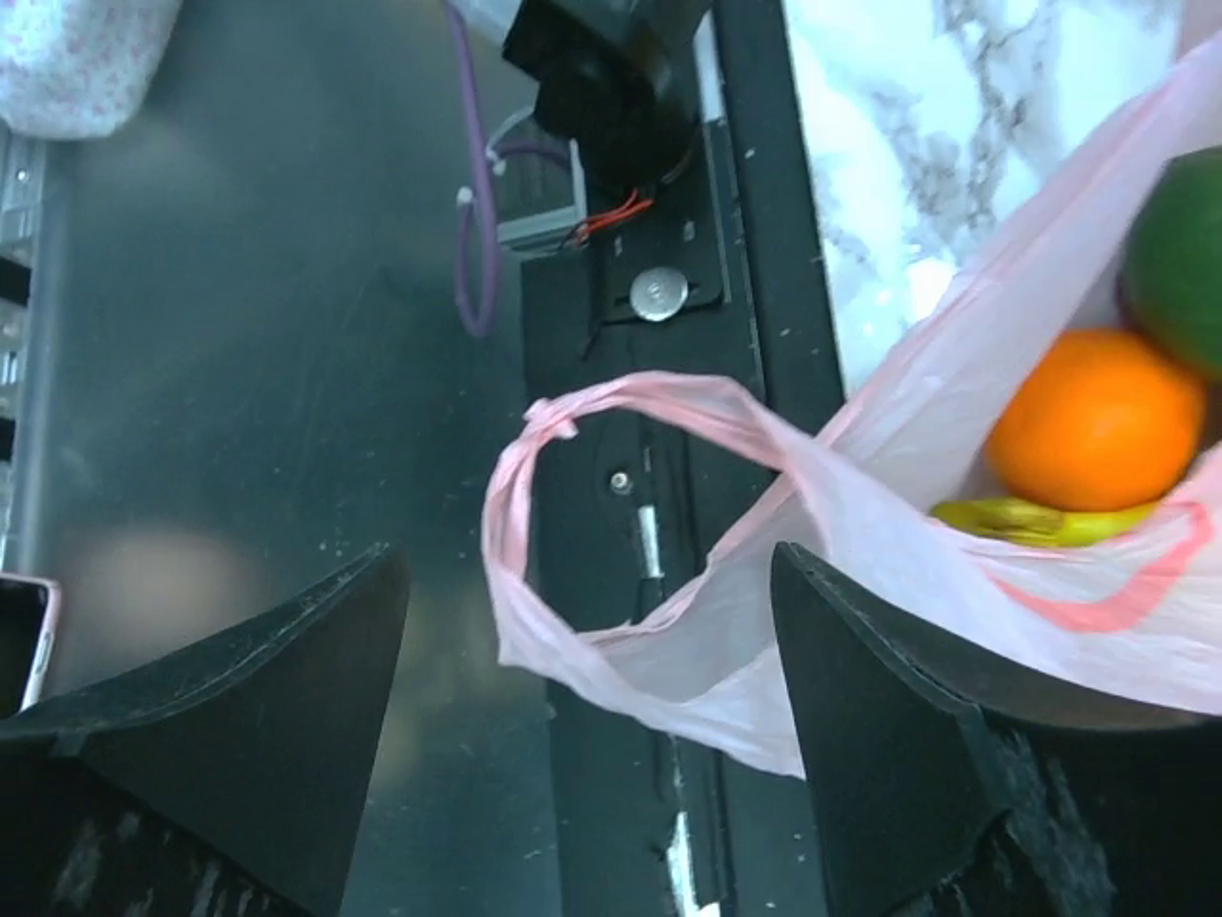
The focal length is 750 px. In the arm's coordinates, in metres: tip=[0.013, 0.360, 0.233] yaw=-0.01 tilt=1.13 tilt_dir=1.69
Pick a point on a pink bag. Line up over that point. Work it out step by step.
Pink bag: at (1117, 616)
Spot straight below the gripper: (730, 609)
Error right in the image: about 0.147 m
Error up in the image: about -0.009 m
Image right, in the arm's axes = (cos(yaw), sin(yaw)) = (cos(-0.01), sin(-0.01)) = (1.000, -0.010)
Image up, in the arm's axes = (-sin(yaw), cos(yaw)) = (0.010, 1.000)
Move = error right * image right + error up * image up = 0.147 * (1.000, -0.010) + (-0.009) * (0.010, 1.000) = (0.147, -0.010) m
New position = tip + move = (0.013, 0.360) + (0.147, -0.010) = (0.160, 0.350) m
Distance to move = sqrt(0.147^2 + (-0.010)^2) = 0.147 m
Lined up already (within 0.02 m)? 0.147 >= 0.02, so no
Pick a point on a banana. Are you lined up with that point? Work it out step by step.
Banana: at (1012, 520)
Spot straight below the gripper: (730, 609)
Error right in the image: about 0.116 m
Error up in the image: about 0.028 m
Image right, in the arm's axes = (cos(yaw), sin(yaw)) = (cos(-0.01), sin(-0.01)) = (1.000, -0.010)
Image up, in the arm's axes = (-sin(yaw), cos(yaw)) = (0.010, 1.000)
Move = error right * image right + error up * image up = 0.116 * (1.000, -0.010) + 0.028 * (0.010, 1.000) = (0.116, 0.027) m
New position = tip + move = (0.013, 0.360) + (0.116, 0.027) = (0.129, 0.387) m
Distance to move = sqrt(0.116^2 + 0.027^2) = 0.119 m
Lined up (within 0.02 m)? 0.119 >= 0.02, so no
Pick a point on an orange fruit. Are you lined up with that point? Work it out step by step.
Orange fruit: at (1100, 428)
Spot straight below the gripper: (730, 609)
Error right in the image: about 0.146 m
Error up in the image: about 0.057 m
Image right, in the arm's axes = (cos(yaw), sin(yaw)) = (cos(-0.01), sin(-0.01)) = (1.000, -0.010)
Image up, in the arm's axes = (-sin(yaw), cos(yaw)) = (0.010, 1.000)
Move = error right * image right + error up * image up = 0.146 * (1.000, -0.010) + 0.057 * (0.010, 1.000) = (0.147, 0.056) m
New position = tip + move = (0.013, 0.360) + (0.147, 0.056) = (0.160, 0.416) m
Distance to move = sqrt(0.147^2 + 0.056^2) = 0.157 m
Lined up (within 0.02 m)? 0.157 >= 0.02, so no
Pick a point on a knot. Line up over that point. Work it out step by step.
Knot: at (548, 421)
Spot straight below the gripper: (730, 609)
Error right in the image: about -0.034 m
Error up in the image: about 0.053 m
Image right, in the arm's axes = (cos(yaw), sin(yaw)) = (cos(-0.01), sin(-0.01)) = (1.000, -0.010)
Image up, in the arm's axes = (-sin(yaw), cos(yaw)) = (0.010, 1.000)
Move = error right * image right + error up * image up = -0.034 * (1.000, -0.010) + 0.053 * (0.010, 1.000) = (-0.033, 0.053) m
New position = tip + move = (0.013, 0.360) + (-0.033, 0.053) = (-0.020, 0.413) m
Distance to move = sqrt((-0.033)^2 + 0.053^2) = 0.062 m
Lined up already (within 0.02 m)? 0.062 >= 0.02, so no
